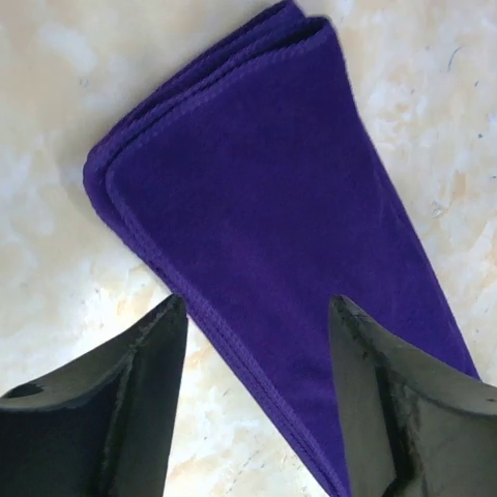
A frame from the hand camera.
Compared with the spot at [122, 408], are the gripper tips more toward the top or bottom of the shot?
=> top
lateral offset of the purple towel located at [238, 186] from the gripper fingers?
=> left 1.0 centimetres
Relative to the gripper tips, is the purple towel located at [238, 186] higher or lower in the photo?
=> higher
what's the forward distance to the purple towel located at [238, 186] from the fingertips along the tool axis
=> 9.8 centimetres
